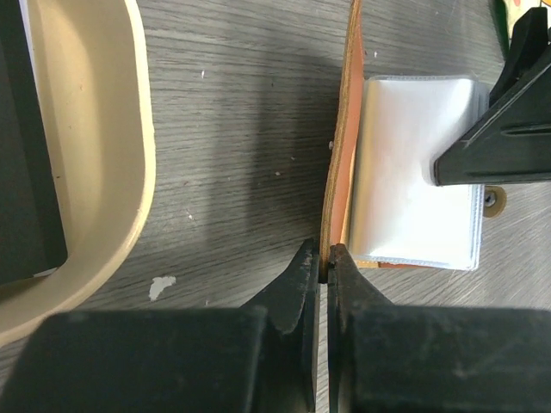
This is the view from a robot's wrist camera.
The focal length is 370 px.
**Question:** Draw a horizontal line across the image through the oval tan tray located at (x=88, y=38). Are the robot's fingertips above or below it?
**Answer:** below

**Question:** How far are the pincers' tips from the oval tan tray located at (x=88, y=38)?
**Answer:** 0.104 m

